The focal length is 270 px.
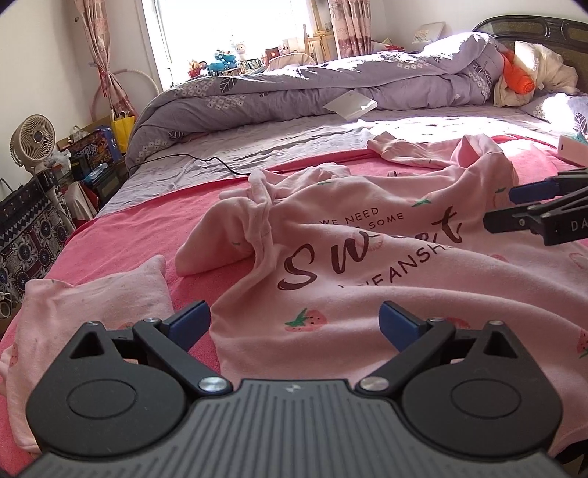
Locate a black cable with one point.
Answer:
[228,168]

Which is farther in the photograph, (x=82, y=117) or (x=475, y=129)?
(x=82, y=117)

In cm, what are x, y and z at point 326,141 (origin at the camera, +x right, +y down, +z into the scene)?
(7.6, -24.2, 64.7)

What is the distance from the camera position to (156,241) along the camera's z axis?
1.176ft

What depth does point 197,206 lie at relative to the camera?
1.420ft

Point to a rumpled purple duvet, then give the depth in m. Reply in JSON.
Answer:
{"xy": [331, 88], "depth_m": 0.900}

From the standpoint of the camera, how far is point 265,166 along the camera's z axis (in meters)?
0.550

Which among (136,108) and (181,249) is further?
(136,108)

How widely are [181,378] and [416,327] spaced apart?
8.5 cm

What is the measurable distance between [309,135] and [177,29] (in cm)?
287.6

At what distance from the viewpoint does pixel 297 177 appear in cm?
40.3

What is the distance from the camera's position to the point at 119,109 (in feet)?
6.075

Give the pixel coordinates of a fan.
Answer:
(33, 142)

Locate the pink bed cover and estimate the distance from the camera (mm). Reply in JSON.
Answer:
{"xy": [121, 235], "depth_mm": 401}

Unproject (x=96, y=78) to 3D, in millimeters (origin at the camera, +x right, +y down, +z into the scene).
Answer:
(-1797, -1448, 1652)

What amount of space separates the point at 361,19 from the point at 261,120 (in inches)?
68.92

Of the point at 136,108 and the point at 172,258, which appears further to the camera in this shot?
the point at 136,108

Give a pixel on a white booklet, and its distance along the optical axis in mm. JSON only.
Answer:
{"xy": [349, 105], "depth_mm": 837}

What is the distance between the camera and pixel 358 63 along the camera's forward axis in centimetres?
91.9

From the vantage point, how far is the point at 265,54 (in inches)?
82.92

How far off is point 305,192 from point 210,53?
10.105 feet

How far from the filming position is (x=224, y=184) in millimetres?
484

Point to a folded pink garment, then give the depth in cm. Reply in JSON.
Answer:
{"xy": [92, 309], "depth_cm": 18.6}
